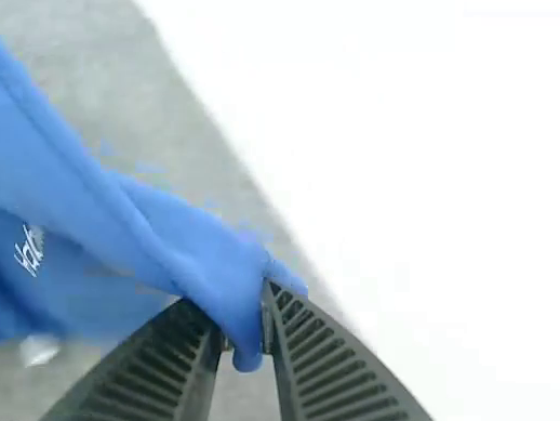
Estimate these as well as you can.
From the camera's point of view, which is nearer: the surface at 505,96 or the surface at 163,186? the surface at 505,96
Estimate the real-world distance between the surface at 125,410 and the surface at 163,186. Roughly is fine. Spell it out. thirty-eight centimetres
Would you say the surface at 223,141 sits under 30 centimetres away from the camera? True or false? false
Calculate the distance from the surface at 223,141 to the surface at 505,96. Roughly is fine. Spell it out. twenty-seven centimetres
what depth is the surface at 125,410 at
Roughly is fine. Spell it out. eight centimetres
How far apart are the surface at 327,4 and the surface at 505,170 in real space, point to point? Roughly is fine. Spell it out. twenty centimetres
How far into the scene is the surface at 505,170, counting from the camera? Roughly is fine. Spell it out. thirty-nine centimetres
